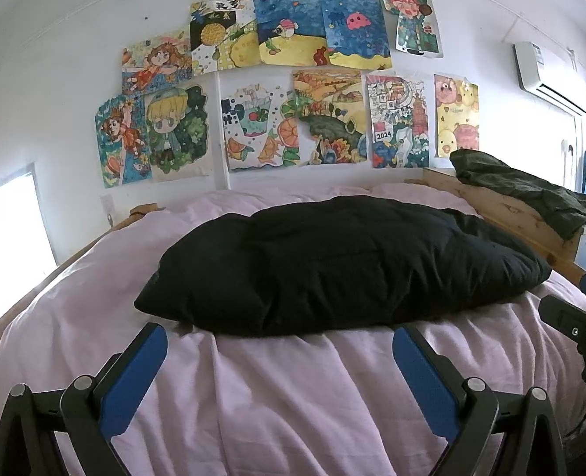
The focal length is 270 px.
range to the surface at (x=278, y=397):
0.20 meters
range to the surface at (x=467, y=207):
0.62 meters
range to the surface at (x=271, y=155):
0.94 meters
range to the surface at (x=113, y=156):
0.87 meters
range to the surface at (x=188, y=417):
0.17 meters
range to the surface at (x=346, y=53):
0.81 meters
